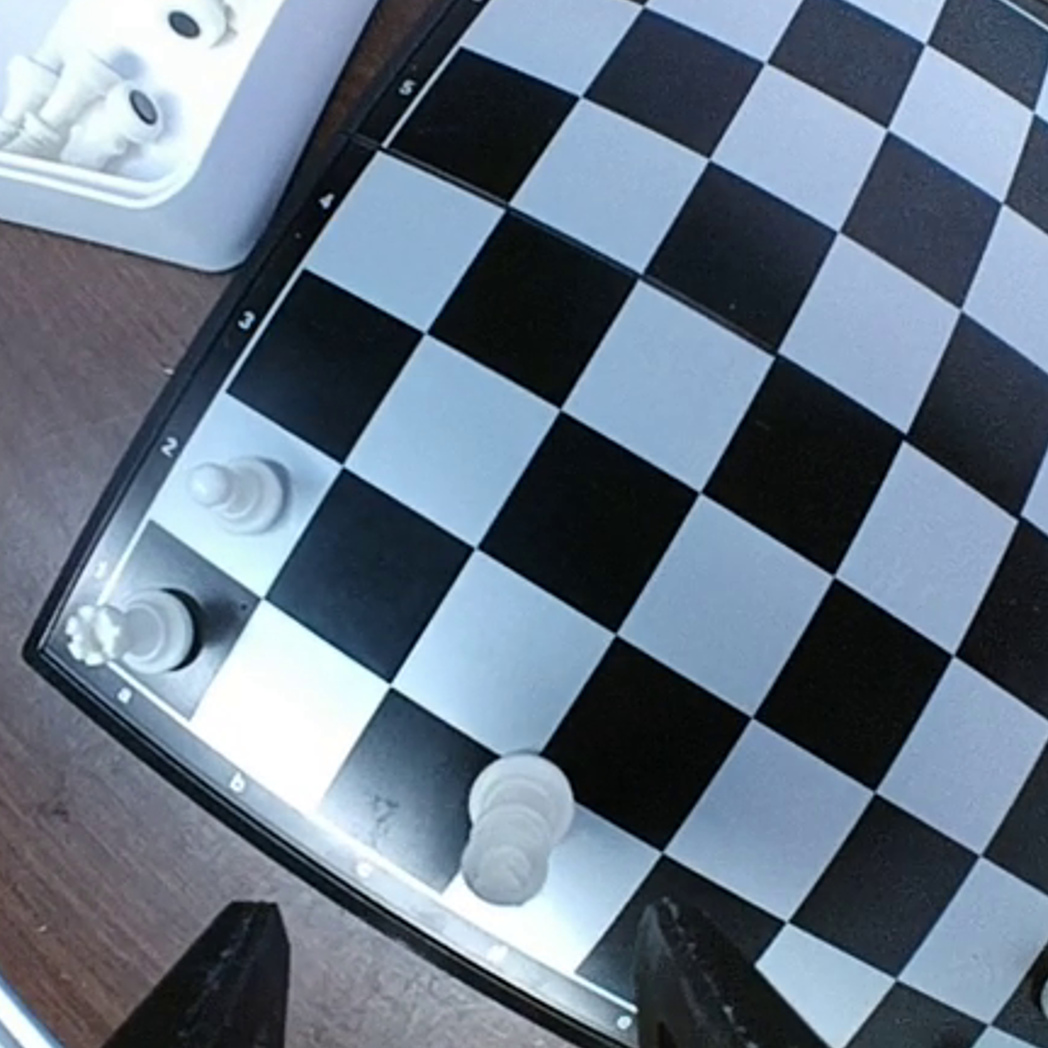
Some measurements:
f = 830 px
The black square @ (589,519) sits 15.6cm from the camera.
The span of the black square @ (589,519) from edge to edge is 3.0cm.
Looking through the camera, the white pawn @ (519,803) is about 14.3cm away.
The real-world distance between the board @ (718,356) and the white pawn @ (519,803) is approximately 9.4cm.
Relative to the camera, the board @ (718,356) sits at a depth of 15.5cm.
